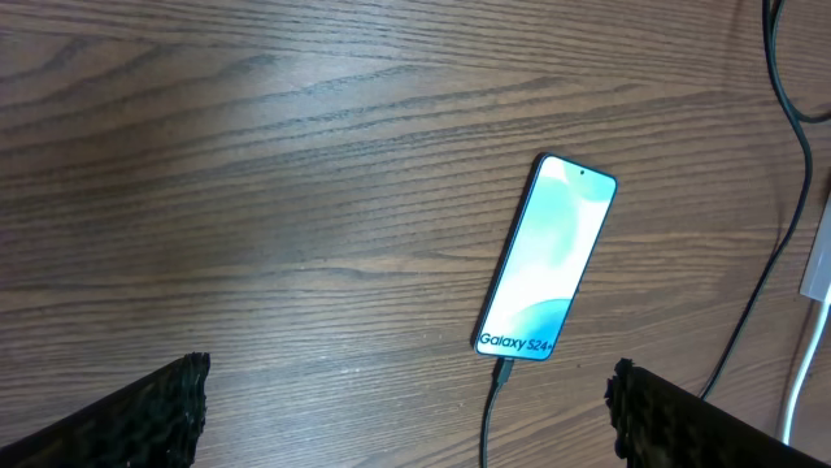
How far apart are the jaw tips and the phone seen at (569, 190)?
A: 5 cm
B: 2 cm
C: 11 cm
D: 25 cm
D
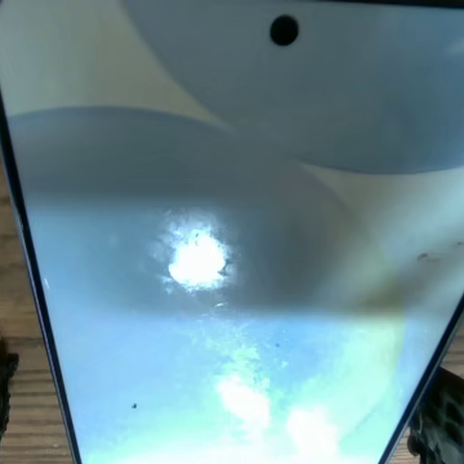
How far apart are the jaw tips and the phone?
A: 4 cm
B: 6 cm
B
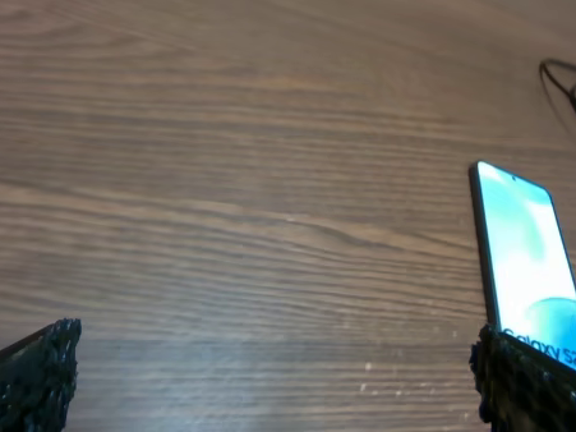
How far apart are the jaw tips and the phone?
A: 24 cm
B: 65 cm
C: 106 cm
D: 40 cm
A
